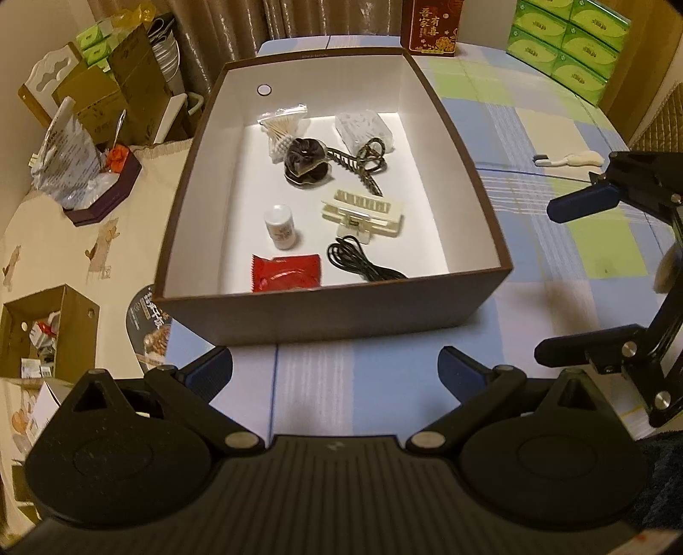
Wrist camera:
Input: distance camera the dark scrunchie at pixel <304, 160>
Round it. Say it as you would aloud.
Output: fourteen inches
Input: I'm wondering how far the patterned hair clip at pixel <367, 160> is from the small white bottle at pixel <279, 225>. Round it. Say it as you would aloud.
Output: six inches
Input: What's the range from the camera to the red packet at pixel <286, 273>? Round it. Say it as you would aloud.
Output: twelve inches
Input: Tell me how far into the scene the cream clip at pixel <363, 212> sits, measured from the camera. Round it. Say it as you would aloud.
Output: thirteen inches
